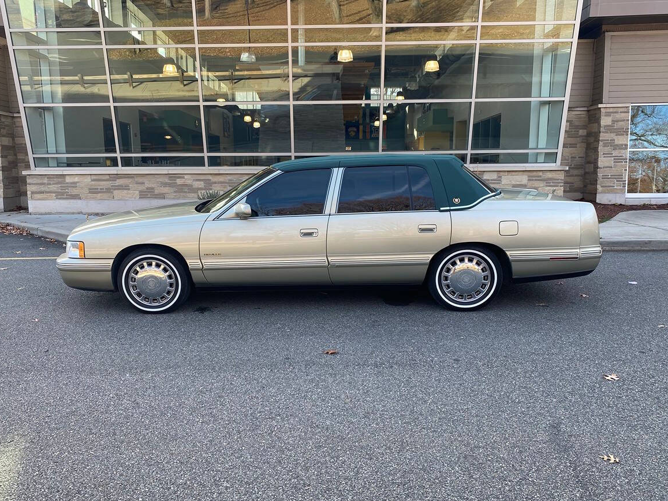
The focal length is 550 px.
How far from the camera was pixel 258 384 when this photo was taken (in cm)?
393

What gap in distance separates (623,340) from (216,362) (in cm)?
349

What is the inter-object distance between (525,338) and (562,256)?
1.23 m

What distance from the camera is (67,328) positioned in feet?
17.3

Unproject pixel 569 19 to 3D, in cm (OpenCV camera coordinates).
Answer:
(589, -577, 1385)

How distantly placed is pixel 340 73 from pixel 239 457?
12906mm

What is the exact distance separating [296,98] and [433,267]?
10128 mm

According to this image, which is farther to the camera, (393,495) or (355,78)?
(355,78)

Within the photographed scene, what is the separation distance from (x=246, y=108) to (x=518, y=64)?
7272 mm

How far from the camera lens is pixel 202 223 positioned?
565 centimetres

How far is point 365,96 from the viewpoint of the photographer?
14.6 m

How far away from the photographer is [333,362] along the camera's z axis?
435 cm

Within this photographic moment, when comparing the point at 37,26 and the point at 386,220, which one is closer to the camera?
the point at 386,220

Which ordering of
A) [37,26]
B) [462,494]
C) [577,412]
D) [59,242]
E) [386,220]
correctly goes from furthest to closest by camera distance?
[37,26]
[59,242]
[386,220]
[577,412]
[462,494]

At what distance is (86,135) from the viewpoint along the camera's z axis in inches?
587

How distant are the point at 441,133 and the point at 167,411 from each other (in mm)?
12665

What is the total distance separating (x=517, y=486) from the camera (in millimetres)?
2704

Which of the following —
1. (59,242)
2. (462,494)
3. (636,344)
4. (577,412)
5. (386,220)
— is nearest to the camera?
(462,494)

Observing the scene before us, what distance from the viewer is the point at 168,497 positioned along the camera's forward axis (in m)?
2.64

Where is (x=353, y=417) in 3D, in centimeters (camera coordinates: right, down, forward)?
(12, 105, 343)

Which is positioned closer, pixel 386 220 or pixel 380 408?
pixel 380 408

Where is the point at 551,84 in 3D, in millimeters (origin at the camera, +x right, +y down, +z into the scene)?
(5697, -4346, 14461)

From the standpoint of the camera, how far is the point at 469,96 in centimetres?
1456
